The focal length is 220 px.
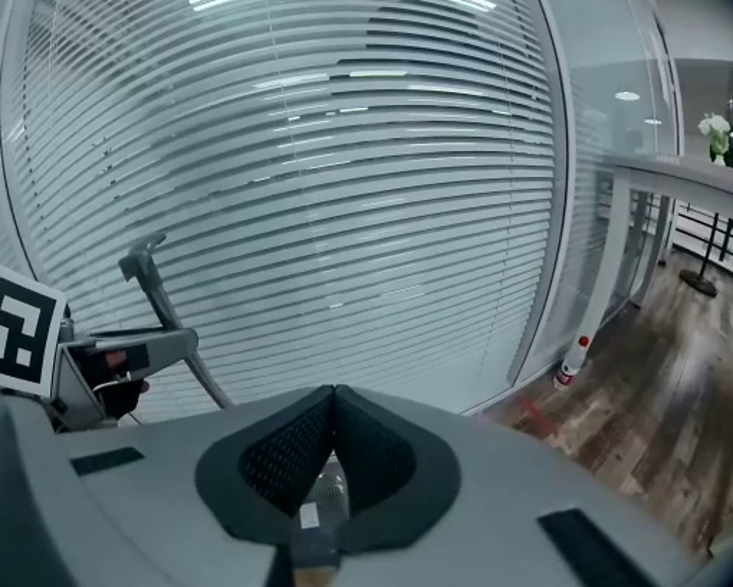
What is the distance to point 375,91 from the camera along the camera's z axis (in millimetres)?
222

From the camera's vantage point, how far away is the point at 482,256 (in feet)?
1.28

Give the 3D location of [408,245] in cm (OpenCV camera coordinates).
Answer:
(6.8, -7.6, 34.0)

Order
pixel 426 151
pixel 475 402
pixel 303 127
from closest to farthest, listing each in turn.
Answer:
1. pixel 303 127
2. pixel 426 151
3. pixel 475 402

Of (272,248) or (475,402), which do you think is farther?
(475,402)

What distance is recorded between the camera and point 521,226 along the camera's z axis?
0.39 metres

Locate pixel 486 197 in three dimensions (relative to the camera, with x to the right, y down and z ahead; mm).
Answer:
(213, -164, 343)

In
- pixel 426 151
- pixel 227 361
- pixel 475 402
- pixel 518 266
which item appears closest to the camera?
pixel 426 151

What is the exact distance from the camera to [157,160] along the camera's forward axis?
0.18 m

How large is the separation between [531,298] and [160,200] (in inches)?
30.91

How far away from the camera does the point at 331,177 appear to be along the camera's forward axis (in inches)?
10.29

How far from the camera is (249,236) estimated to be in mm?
269

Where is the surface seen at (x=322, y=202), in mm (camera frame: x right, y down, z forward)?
(-58, -124, 276)

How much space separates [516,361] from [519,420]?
27.7 cm

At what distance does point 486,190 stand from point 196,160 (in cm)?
44.6

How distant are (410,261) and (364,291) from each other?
90mm

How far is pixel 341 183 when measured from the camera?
0.27 m

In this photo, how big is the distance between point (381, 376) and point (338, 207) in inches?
14.02

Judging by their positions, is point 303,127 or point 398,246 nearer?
point 303,127

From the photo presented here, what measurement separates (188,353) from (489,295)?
51.6 cm

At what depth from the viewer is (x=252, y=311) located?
1.044 ft

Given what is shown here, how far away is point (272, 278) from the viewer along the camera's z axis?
30.5cm

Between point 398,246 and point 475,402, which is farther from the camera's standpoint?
point 475,402
